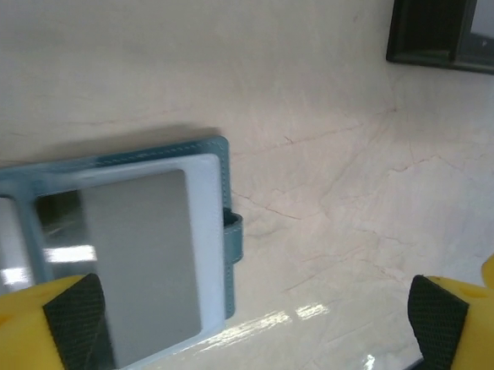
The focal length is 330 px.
Would the NumPy slice img[:, img.shape[1] // 2:] include the grey credit card near x=139, y=260? -> No.
Would a small leftward step of the gripper, as seen by the wrist camera, shrink its side-to-side gap to the grey credit card near x=139, y=260? -> Yes.
